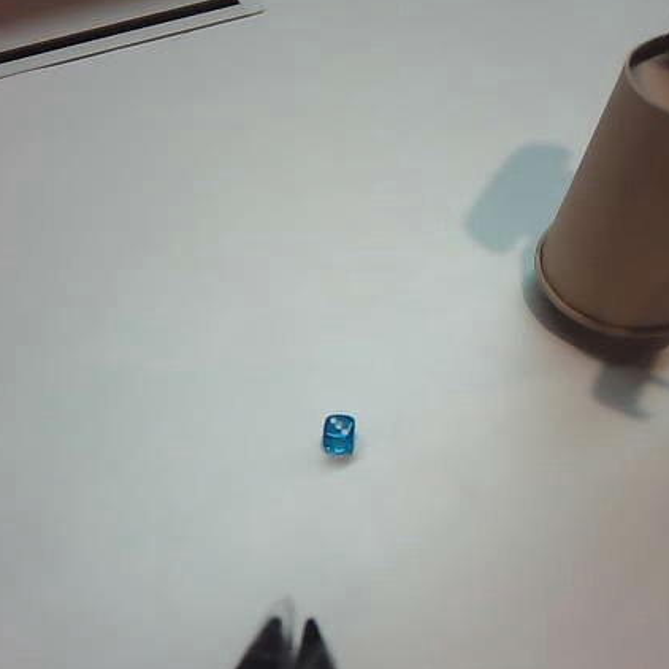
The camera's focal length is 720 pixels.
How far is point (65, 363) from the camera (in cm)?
30.3
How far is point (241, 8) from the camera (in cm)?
47.2
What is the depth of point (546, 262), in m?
0.312
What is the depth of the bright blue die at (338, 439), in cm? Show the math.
Actual span ≈ 1.7 cm
Edge pixels: (338, 412), (338, 458)
Span in the image = 458 - 412 = 46 px
Depth = focal length * actual span / span in the image = 720 * 1.7 / 46 = 26.6 cm
